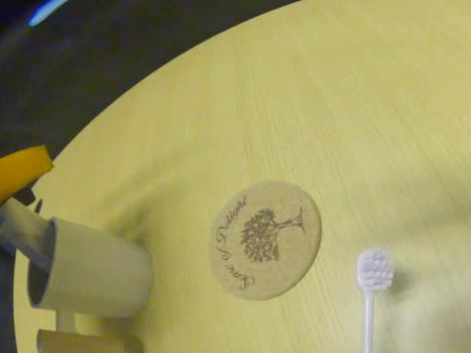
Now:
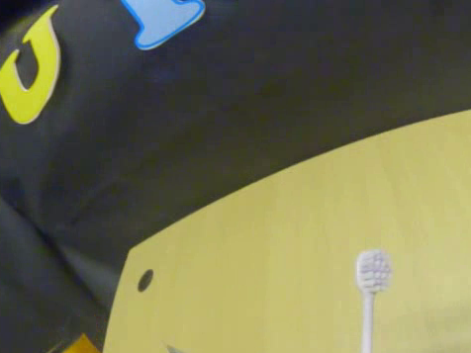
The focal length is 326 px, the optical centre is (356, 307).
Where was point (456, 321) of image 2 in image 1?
[273, 140]
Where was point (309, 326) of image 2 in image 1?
[151, 186]
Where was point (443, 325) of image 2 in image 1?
[261, 146]
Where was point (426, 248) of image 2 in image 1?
[254, 93]
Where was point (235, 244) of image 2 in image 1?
[105, 148]
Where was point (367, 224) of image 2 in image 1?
[208, 92]
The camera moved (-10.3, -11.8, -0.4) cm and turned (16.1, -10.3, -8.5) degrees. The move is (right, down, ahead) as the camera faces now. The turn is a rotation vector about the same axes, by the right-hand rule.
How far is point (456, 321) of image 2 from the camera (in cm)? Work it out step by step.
In image 1: (273, 140)
Lens distortion: too large to triangulate
Estimated depth ≈ 31.0 cm
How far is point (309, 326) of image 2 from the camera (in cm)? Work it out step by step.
In image 1: (151, 186)
Lens distortion: too large to triangulate
Estimated depth ≈ 37.3 cm
